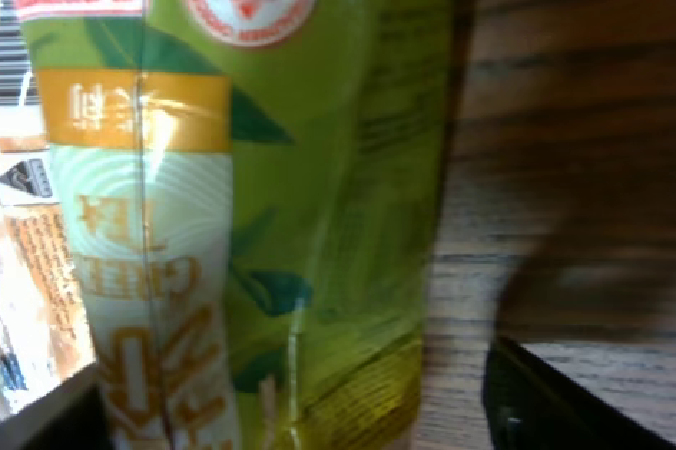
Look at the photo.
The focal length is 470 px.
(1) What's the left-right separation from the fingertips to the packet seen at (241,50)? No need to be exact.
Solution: left: 9 mm
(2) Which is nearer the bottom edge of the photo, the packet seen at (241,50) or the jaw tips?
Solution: the jaw tips
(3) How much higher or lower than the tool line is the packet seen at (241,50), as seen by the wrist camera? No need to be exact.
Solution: up: 64 mm
